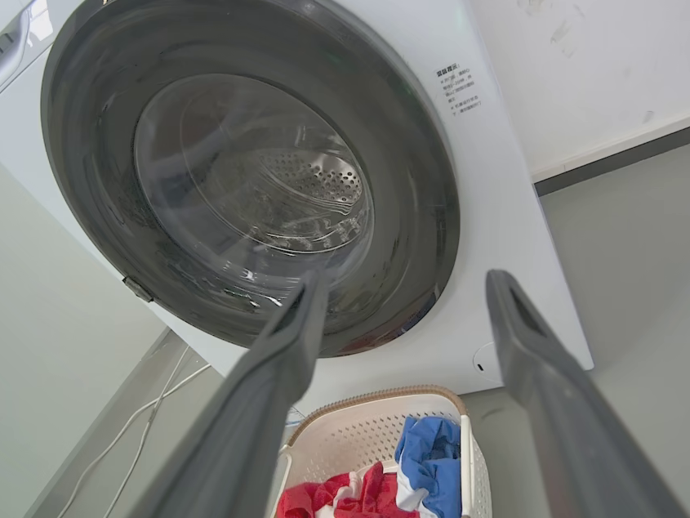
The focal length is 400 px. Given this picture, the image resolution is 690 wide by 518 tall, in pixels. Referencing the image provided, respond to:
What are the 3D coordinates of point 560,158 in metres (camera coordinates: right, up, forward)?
(0.532, 0.250, 0.944)

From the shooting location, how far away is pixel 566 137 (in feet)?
2.998

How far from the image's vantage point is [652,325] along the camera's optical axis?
1.941 feet

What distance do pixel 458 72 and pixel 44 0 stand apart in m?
0.412

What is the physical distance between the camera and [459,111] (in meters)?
0.386

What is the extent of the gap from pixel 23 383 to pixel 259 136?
1.110 metres

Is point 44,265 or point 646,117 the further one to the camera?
point 44,265

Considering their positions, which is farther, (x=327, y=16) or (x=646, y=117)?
(x=646, y=117)

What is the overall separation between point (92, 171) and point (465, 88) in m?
0.434

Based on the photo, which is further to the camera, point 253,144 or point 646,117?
point 646,117

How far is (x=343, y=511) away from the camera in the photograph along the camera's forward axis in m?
0.512

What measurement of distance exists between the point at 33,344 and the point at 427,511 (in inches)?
46.57

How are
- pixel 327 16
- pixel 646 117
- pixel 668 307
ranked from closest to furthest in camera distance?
pixel 327 16 < pixel 668 307 < pixel 646 117

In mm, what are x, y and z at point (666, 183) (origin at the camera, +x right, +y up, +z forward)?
(710, 169, 805)

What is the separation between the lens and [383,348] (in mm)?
626

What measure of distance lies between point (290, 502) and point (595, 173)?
3.180 ft

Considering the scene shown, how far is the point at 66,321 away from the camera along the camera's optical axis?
126.2 centimetres

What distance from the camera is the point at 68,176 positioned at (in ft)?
1.676

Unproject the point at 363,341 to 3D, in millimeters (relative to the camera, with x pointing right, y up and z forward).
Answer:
(25, -112, 553)

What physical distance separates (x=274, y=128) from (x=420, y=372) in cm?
42.5

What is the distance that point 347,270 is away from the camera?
53.6 centimetres

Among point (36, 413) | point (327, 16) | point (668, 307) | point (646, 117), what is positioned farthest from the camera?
point (36, 413)

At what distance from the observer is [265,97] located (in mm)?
426
